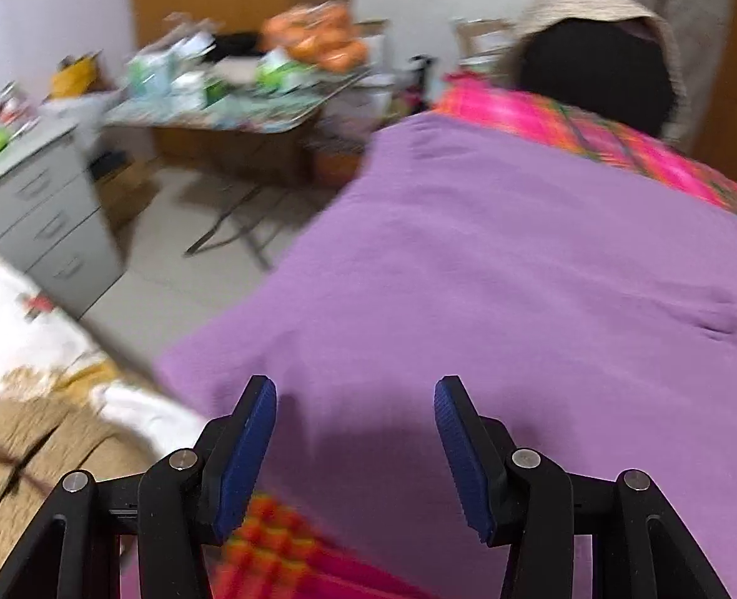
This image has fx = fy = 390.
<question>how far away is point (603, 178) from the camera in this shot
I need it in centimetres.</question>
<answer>Roughly 30 cm</answer>
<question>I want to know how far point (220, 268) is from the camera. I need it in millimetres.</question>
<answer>Roughly 1199 mm</answer>
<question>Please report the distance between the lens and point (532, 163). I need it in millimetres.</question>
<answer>Roughly 292 mm</answer>
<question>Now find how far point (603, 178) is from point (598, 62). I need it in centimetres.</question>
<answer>Roughly 52 cm</answer>
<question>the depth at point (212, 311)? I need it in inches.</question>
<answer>Roughly 43 in</answer>
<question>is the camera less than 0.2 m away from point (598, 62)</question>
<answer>No</answer>
